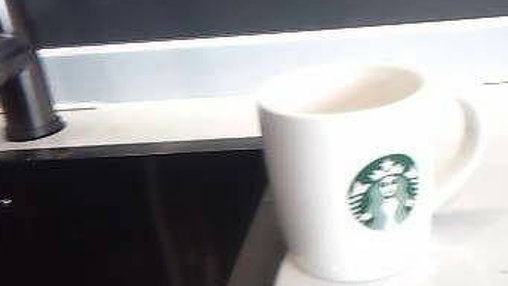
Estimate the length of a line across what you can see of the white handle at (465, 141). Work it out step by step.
Physical size ≈ 5.0 cm
Edges: (453, 195), (474, 106)
Size in the image = √((474 − 453)² + (195 − 106)²) = 91 px
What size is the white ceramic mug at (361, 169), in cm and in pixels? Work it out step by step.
Physical size ≈ 11.5 cm
Edges: (271, 183), (480, 152)
Size in the image = √((480 − 271)² + (183 − 152)²) = 211 px
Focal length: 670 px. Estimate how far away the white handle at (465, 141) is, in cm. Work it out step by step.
Depth = focal length × physical size / size in the image = 670 × 5.0 / 91 = 36.8 cm
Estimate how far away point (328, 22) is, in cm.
59.9
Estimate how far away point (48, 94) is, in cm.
57.7
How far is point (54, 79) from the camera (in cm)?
62.6
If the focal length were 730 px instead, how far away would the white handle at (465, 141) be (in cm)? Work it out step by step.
Depth = focal length × physical size / size in the image = 730 × 5.0 / 91 = 40.1 cm
